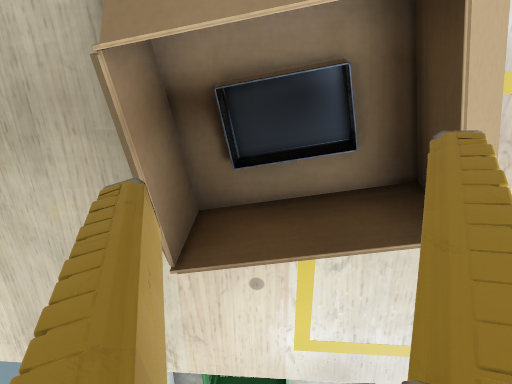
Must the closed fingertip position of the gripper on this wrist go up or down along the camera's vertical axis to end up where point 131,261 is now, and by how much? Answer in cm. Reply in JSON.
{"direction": "down", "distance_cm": 2.2}

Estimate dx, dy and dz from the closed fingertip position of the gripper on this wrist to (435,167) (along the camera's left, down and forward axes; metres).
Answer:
(-0.047, -0.005, -0.041)

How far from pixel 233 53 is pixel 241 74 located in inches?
0.62

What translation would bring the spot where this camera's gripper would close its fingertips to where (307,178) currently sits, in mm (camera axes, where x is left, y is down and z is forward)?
(-30, -9, 152)

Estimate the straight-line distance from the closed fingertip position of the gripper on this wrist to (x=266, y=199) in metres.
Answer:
0.163

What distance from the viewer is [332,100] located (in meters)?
0.288

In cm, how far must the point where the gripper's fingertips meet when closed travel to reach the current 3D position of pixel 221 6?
9.9

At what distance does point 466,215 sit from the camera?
9.5 centimetres

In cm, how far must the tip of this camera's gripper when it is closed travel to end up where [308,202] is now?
15.1

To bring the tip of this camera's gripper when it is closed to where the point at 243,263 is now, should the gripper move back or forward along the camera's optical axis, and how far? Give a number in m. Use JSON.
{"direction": "forward", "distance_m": 0.089}

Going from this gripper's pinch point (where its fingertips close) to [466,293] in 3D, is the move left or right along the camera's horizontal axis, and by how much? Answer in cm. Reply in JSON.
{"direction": "right", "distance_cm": 2.7}

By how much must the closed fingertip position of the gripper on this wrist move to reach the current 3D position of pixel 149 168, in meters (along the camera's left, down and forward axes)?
(0.080, -0.012, 0.080)

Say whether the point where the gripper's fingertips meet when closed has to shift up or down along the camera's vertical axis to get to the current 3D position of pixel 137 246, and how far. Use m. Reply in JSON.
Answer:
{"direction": "down", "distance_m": 0.019}

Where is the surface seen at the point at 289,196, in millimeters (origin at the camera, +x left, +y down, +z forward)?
(-28, 4, 328)

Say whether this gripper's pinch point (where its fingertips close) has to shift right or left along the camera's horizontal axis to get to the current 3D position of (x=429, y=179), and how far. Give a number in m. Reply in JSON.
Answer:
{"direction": "right", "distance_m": 0.042}

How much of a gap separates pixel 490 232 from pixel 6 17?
13.30 inches

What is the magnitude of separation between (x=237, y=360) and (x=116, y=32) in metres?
0.351

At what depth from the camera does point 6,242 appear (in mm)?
377

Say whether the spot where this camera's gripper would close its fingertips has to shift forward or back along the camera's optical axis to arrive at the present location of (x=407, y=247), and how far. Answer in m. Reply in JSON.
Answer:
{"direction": "forward", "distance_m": 0.073}

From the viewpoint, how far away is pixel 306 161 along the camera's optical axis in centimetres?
31.3
